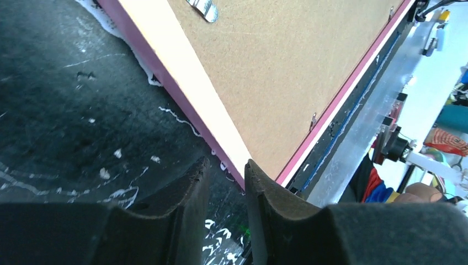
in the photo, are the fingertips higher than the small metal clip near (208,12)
no
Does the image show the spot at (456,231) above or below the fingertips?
below
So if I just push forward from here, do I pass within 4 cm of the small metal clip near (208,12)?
no
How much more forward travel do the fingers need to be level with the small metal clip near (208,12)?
4 cm
